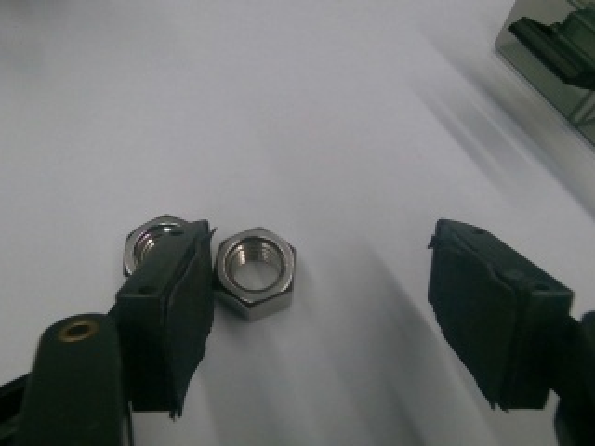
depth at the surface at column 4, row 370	9.9 cm
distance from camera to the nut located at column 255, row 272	11.6 cm
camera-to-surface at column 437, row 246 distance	9.1 cm
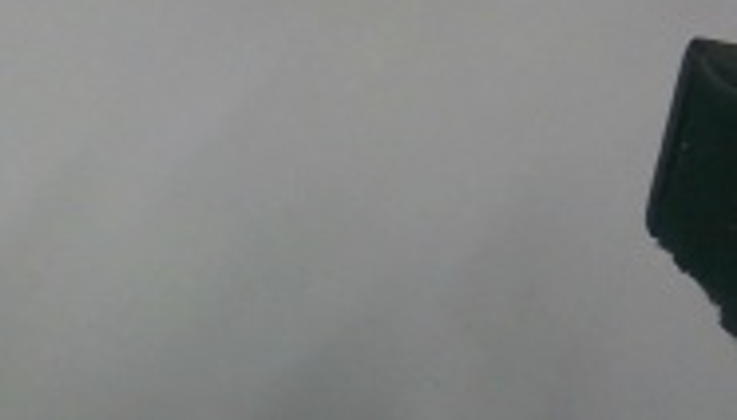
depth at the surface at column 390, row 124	17.6 cm
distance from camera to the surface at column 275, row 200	16.4 cm
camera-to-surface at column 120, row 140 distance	17.2 cm
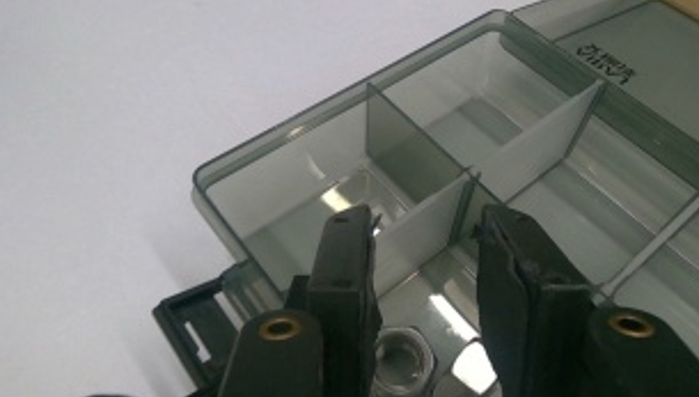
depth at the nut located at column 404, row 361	15.0 cm
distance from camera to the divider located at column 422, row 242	15.6 cm
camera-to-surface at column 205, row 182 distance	14.6 cm
